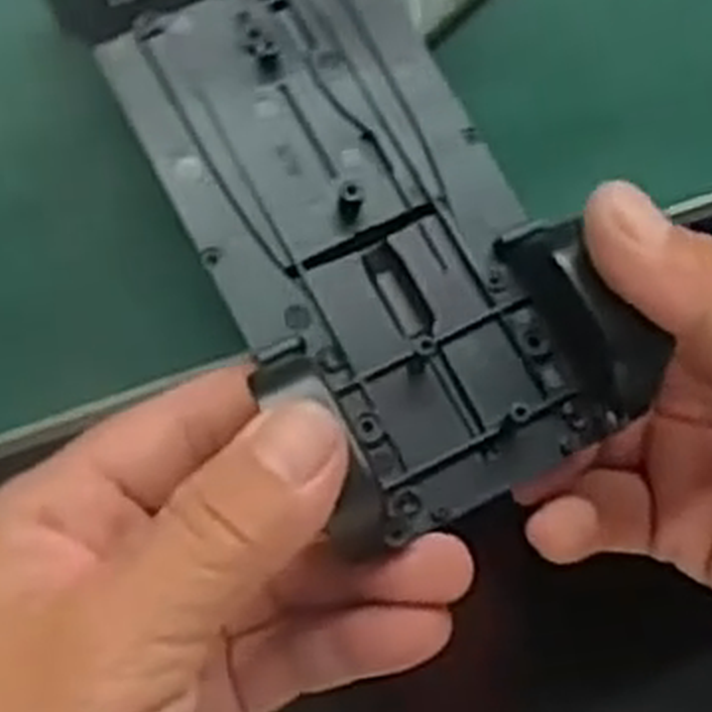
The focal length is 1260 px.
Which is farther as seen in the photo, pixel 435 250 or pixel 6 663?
pixel 435 250

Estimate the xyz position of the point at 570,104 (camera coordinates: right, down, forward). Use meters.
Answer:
(0.058, -0.069, 0.343)

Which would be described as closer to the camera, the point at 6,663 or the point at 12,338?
the point at 6,663

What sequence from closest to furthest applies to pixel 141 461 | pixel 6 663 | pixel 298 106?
pixel 6 663 < pixel 141 461 < pixel 298 106

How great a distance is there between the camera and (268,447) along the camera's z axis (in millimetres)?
230

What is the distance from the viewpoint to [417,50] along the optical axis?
0.28m

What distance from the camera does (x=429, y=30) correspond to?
33.0cm

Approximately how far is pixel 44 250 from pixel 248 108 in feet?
0.28

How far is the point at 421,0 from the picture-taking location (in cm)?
33.1

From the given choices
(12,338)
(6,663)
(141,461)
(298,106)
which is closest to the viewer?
(6,663)

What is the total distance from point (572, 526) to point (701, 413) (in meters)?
0.05

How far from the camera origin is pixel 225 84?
10.98 inches

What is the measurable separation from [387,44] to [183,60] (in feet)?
0.15

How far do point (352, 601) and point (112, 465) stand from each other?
0.06 metres

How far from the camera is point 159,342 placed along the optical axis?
339mm

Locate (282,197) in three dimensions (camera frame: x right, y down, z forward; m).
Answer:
(-0.016, -0.034, 0.271)

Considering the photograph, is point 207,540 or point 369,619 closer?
point 207,540

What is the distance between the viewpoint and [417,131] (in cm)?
27.9

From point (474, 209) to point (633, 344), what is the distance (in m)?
0.05

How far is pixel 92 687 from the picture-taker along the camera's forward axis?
21.0 cm

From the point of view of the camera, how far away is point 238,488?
8.79 inches

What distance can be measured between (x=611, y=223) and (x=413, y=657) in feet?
0.31

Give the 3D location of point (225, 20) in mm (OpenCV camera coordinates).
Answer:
(-30, -77, 282)
